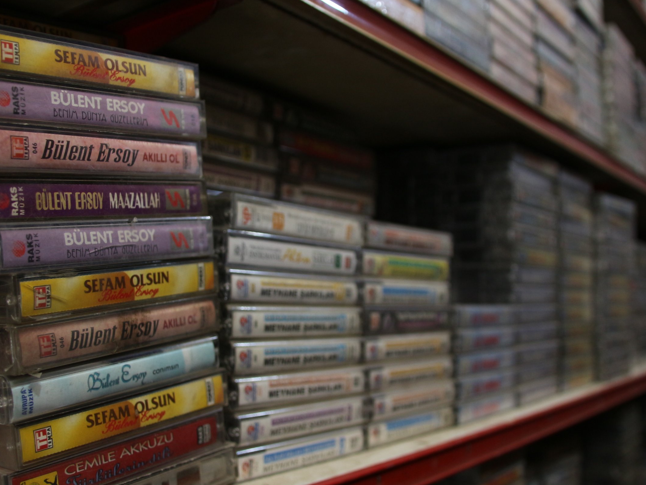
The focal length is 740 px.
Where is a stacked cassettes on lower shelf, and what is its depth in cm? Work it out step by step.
Position in the image: (289, 331)
Endpoints: (281, 203), (300, 465)
Size in pixels = √((300 − 281)² + (465 − 203)²) = 263 px
Actual size ≈ 12.7 cm
Depth = focal length × actual size ÷ size in pixels = 740 × 12.7 ÷ 263 = 35.7 cm
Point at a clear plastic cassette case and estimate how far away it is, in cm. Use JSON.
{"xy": [36, 154], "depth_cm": 26.4}
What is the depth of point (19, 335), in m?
0.26
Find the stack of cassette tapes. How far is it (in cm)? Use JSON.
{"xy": [58, 284], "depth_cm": 26.7}
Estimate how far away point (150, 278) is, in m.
0.30
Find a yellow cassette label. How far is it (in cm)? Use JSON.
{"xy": [86, 65], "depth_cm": 28.2}
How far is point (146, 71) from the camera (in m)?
0.30
